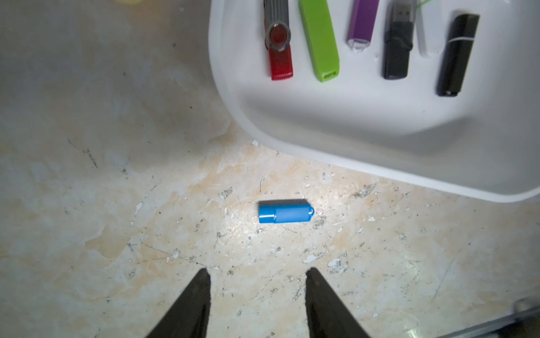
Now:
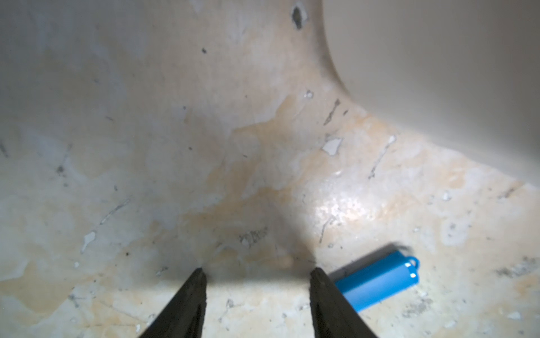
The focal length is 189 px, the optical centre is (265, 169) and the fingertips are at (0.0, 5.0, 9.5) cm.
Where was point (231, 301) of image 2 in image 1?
[219, 233]
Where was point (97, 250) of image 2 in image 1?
[143, 213]
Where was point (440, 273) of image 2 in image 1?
[325, 200]
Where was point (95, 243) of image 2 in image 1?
[142, 209]
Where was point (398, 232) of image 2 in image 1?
[298, 180]
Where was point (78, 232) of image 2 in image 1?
[133, 203]
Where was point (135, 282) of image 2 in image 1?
[165, 229]
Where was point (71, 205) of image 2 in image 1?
[129, 189]
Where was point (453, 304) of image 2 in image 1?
[337, 217]
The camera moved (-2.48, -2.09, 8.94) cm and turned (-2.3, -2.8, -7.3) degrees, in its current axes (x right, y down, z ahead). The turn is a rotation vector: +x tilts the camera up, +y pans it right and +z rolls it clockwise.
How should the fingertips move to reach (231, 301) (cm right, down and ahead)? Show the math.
Same point in image 1: (219, 233)
Lens distortion: small
Corrected for the turn = (219, 233) rotated by (2.3, 2.8, 7.3) degrees = (222, 218)
Parallax in y = 218 - 301 = -83 px
Pixels from centre = 218 - 169 = 49 px
Depth = (focal length * move down - pixels from centre * move ahead) / parallax = (189 * (-2.09) - 49 * 8.94) / (-83) = (-395.01 - 438.06) / (-83) = -833.07 / (-83) = 10.0 cm
Right of the camera ~ -1.8 cm
Down from the camera ~ 6.5 cm
From the fingertips = (right, down, depth) - fingertips = (-1.8, 6.5, 10.0) - (0.0, 5.0, 9.5) = (-1.8, 1.5, 0.5) cm
Between the fingers? maybe
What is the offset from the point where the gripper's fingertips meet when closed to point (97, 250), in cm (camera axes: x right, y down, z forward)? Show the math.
Same point in image 1: (143, 213)
Lens distortion: small
Corrected for the turn = (143, 213) rotated by (2.3, 2.8, 7.3) degrees = (153, 189)
Parallax in y = 189 - 250 = -61 px
Pixels from centre = 189 - 169 = 20 px
Depth = (focal length * move down - pixels from centre * move ahead) / parallax = (189 * (-2.09) - 20 * 8.94) / (-61) = (-395.01 - 178.8) / (-61) = -573.81 / (-61) = 9.4 cm
Right of the camera ~ -8.4 cm
Down from the camera ~ 3.8 cm
From the fingertips = (right, down, depth) - fingertips = (-8.4, 3.8, 9.4) - (0.0, 5.0, 9.5) = (-8.4, -1.2, -0.1) cm
Between the fingers? no
